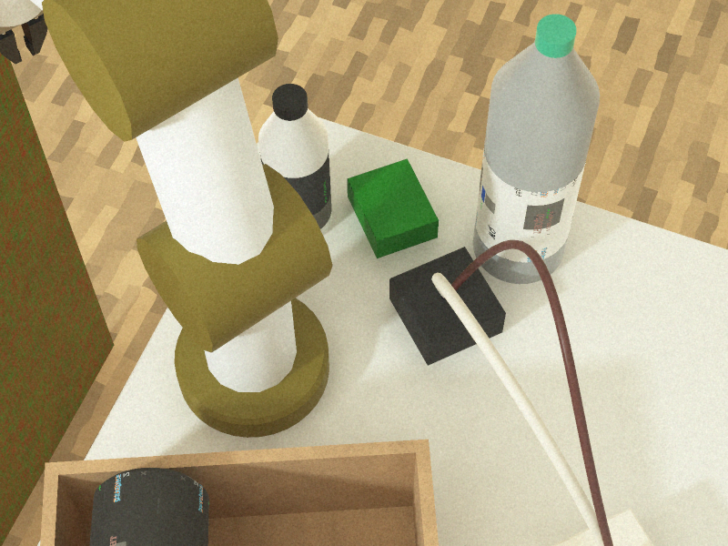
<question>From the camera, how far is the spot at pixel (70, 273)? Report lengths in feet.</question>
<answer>6.2</answer>
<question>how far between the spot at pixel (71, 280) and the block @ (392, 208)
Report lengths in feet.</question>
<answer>2.5</answer>
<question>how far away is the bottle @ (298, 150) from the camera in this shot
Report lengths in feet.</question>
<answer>3.8</answer>
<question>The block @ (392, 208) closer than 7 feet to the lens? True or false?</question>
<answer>true</answer>
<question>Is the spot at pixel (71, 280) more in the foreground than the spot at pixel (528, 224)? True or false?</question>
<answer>false</answer>
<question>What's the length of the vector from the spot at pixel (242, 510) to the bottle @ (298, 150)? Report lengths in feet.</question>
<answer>1.0</answer>
